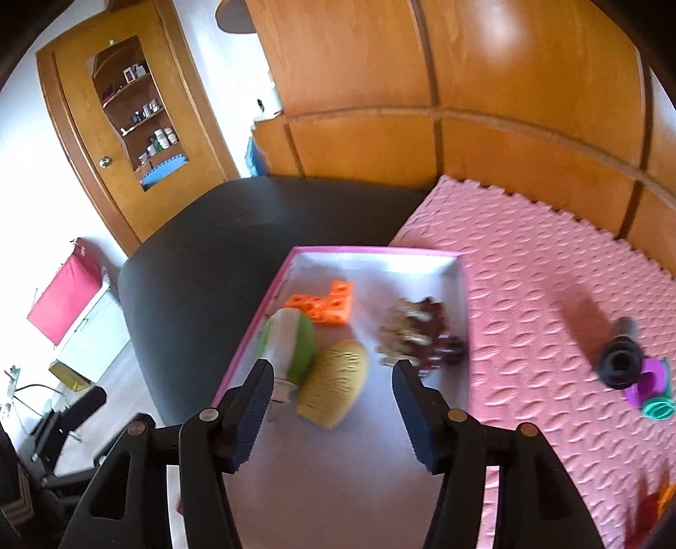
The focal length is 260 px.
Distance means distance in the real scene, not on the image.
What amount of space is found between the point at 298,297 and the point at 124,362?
4.911 feet

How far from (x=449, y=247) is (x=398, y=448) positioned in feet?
0.75

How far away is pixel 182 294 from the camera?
40.8cm

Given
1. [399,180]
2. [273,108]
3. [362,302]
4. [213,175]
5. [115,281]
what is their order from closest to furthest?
[362,302] → [399,180] → [273,108] → [115,281] → [213,175]

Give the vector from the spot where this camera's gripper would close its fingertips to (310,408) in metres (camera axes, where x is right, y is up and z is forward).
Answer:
(-0.017, -0.045, 0.045)

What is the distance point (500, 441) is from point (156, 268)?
67.0 cm

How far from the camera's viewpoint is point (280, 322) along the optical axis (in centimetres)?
19.3

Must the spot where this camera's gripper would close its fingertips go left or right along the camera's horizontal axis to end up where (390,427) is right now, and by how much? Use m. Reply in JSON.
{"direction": "right", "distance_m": 0.042}

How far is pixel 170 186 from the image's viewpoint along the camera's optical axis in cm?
139.8

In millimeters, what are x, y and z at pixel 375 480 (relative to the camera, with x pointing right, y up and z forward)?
(30, -131, 147)

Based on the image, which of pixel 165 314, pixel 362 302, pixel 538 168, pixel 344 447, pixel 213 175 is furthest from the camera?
pixel 213 175

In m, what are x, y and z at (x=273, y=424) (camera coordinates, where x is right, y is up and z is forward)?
(-0.049, -0.106, 0.190)

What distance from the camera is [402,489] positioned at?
13.9 cm

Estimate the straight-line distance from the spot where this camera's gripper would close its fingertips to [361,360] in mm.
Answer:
63

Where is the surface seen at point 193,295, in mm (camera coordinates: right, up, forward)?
(-235, -2, 394)

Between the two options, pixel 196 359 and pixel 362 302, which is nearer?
pixel 362 302

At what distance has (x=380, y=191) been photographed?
1.552ft

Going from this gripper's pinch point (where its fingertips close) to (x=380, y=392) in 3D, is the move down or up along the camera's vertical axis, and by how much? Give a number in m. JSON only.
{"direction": "down", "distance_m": 0.041}

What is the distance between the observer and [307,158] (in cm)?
59.9

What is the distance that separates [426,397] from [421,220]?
29.5cm

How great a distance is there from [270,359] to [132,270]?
65.6 cm

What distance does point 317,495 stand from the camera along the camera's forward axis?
14.6 centimetres

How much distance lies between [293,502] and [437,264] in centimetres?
25.2

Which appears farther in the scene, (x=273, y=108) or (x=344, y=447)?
(x=273, y=108)

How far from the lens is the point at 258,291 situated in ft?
1.15

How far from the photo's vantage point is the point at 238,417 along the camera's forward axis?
2.87 inches

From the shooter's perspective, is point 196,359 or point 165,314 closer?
point 196,359
